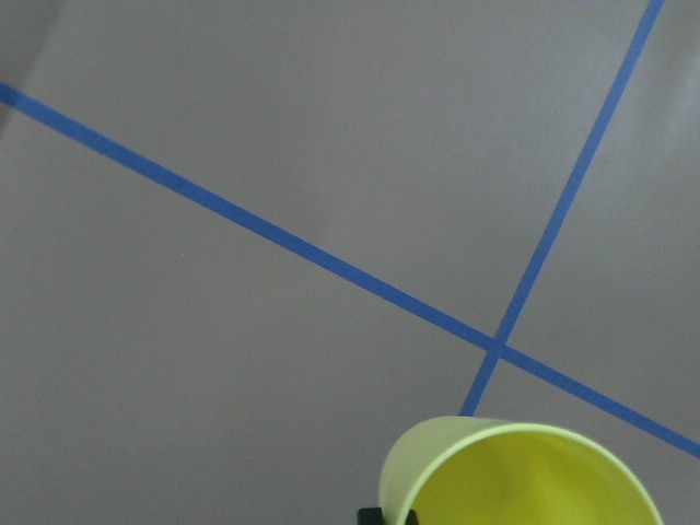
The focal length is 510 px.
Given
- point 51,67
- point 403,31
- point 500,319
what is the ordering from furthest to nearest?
point 500,319 > point 403,31 > point 51,67

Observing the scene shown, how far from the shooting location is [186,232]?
0.308 m

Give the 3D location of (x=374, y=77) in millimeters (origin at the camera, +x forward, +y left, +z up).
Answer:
(328, -15, 122)

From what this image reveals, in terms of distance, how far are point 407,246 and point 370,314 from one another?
51mm

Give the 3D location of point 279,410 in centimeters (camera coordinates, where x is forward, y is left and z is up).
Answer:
(32.4, 4.5, -9.3)

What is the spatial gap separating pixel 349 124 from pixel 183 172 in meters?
0.108

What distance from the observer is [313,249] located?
0.325 metres

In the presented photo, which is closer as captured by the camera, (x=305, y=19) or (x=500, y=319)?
(x=305, y=19)

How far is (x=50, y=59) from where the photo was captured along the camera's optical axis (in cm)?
28.9

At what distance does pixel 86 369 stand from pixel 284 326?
0.389ft

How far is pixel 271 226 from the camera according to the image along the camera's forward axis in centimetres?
31.9

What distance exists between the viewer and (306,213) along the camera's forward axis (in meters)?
0.323

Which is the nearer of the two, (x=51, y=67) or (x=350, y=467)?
(x=51, y=67)

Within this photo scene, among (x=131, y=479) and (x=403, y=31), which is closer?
(x=131, y=479)

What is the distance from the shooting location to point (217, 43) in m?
0.307

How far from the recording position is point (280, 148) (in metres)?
0.318

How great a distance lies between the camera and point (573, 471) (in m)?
0.204

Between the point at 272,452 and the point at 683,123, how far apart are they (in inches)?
14.78

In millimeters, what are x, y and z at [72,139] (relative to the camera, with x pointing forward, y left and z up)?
(294, 161, 73)

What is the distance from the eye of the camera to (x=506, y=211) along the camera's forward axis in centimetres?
35.0

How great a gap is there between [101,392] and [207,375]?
0.202 feet

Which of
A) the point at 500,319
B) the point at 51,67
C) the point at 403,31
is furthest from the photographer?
the point at 500,319

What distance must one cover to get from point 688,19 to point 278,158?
322 mm
